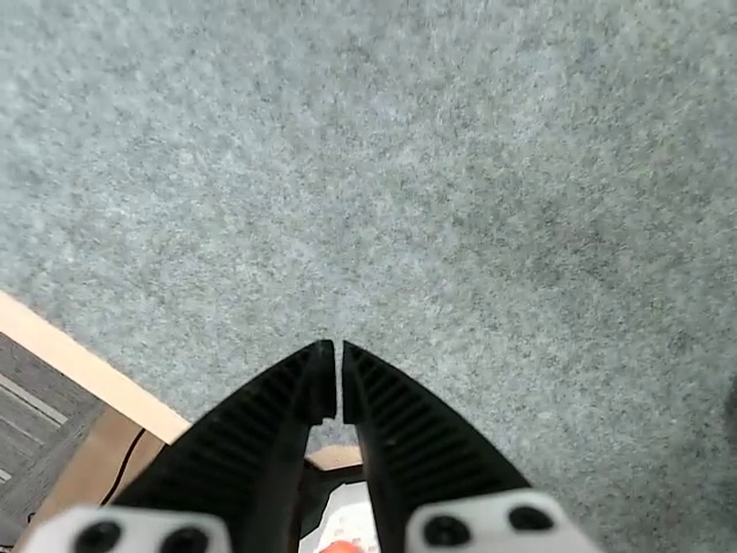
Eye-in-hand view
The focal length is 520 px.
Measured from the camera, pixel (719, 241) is 20.4 cm away.
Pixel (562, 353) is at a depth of 22.5 cm.
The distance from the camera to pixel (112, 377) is 23.5 cm.
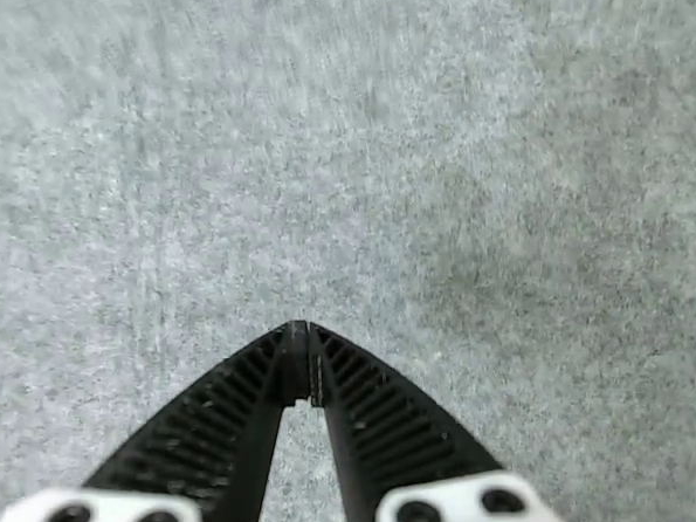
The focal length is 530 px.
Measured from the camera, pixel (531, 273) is 19.6 cm away.
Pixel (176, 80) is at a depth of 20.9 cm.
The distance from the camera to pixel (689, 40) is 19.8 cm.
